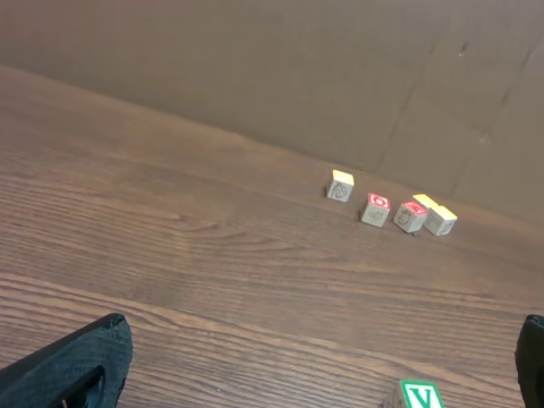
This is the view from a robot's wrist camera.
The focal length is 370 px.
Operator: I need the distance from the fingertips to the small wooden block at x=411, y=213. Answer in metres.
Robot: about 0.419 meters
